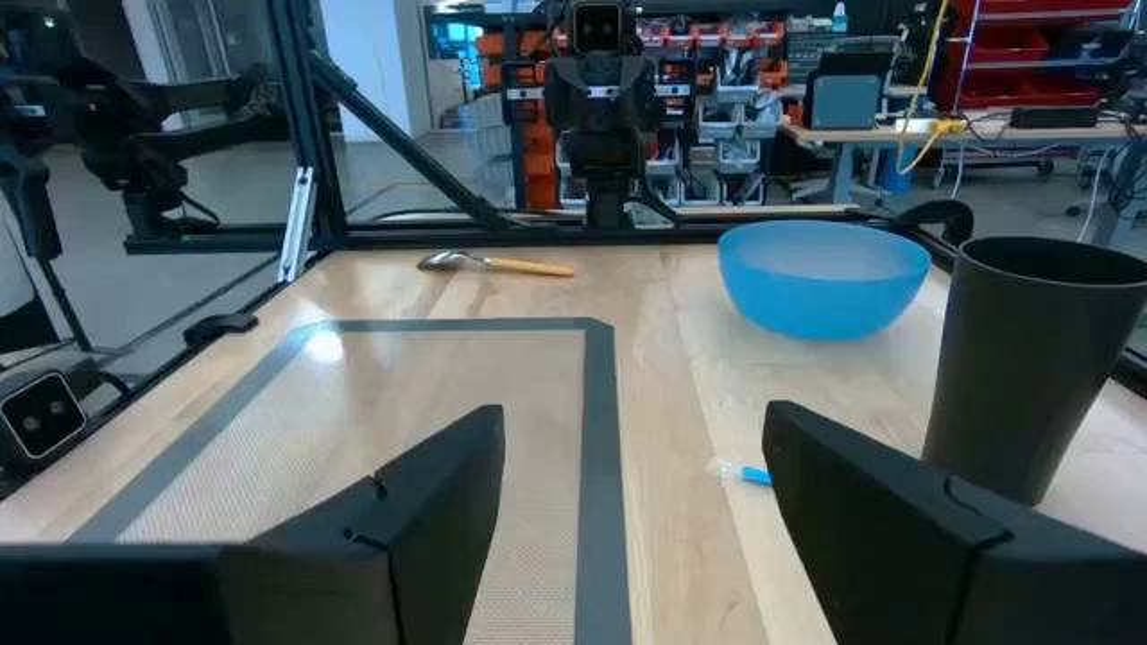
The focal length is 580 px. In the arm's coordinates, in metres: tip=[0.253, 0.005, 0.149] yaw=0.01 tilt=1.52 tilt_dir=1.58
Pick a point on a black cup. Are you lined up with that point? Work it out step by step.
Black cup: at (1049, 294)
Where the gripper would land if it went straight down: below the image
Gap right in the image ≈ 0.194 m
Gap up in the image ≈ 0.141 m
Image right, in the arm's axes = (cos(yaw), sin(yaw)) = (cos(0.01), sin(0.01)) = (1.000, 0.010)
Image up, in the arm's axes = (-sin(yaw), cos(yaw)) = (-0.010, 1.000)
Move = gap right * image right + gap up * image up = 0.194 * (1.000, 0.010) + 0.141 * (-0.010, 1.000) = (0.193, 0.143) m
New position = tip + move = (0.253, 0.005) + (0.193, 0.143) = (0.446, 0.148) m
Length of the move = sqrt(0.193^2 + 0.143^2) = 0.240 m
Lined up (within 0.02 m)? 0.240 >= 0.02, so no
